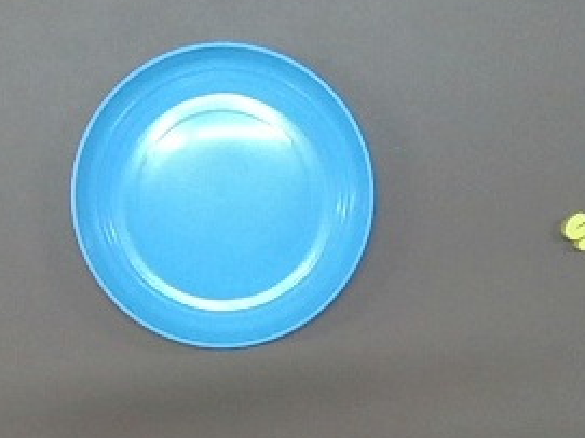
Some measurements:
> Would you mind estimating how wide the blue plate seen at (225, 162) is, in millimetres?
196 mm
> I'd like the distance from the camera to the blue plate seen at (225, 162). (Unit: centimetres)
55.9 cm
